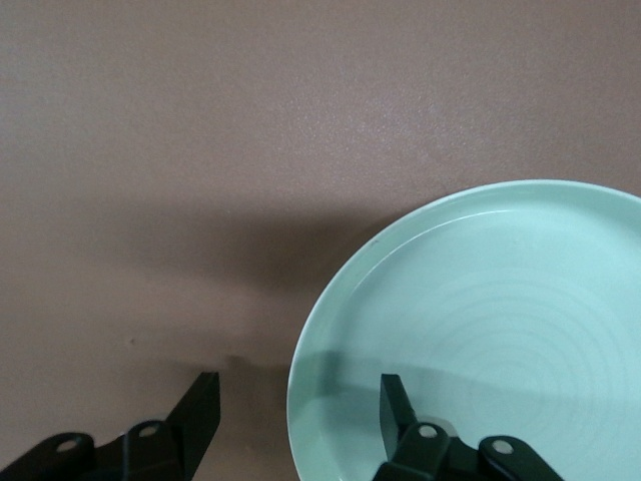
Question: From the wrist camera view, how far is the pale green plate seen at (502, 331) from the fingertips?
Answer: 89 mm

